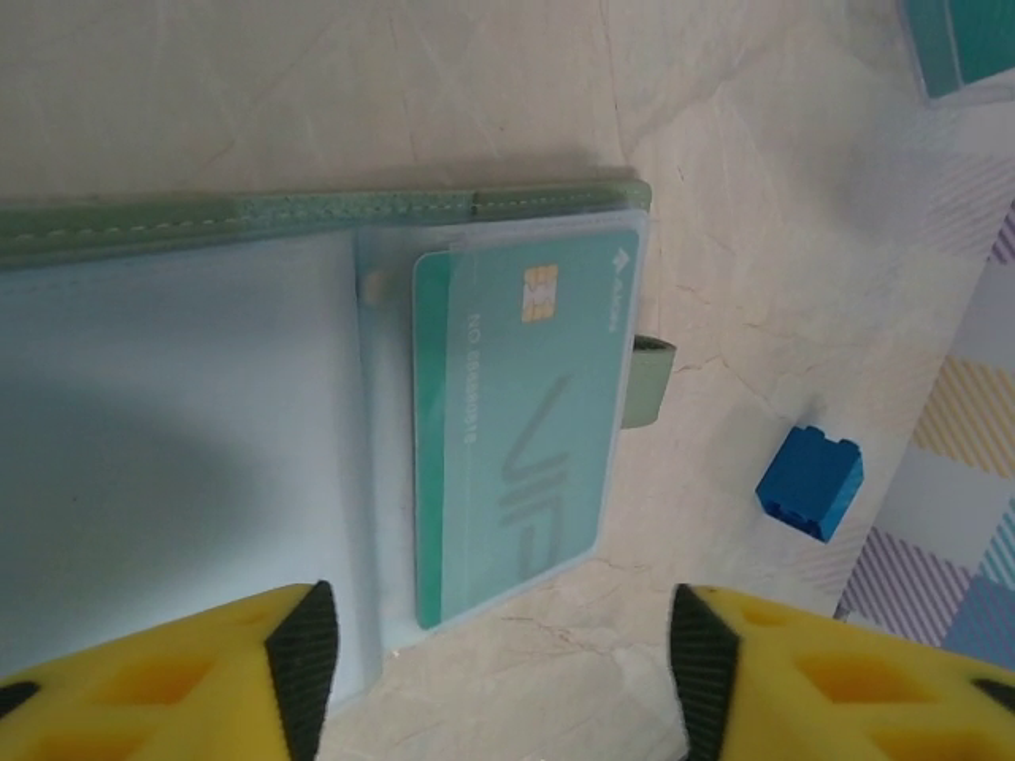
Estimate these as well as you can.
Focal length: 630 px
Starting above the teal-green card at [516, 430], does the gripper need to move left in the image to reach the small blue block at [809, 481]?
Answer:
no
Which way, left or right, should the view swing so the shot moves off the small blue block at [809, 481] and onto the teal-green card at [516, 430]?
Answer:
left
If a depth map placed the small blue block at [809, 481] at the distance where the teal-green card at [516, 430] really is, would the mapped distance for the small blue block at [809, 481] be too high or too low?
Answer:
too low
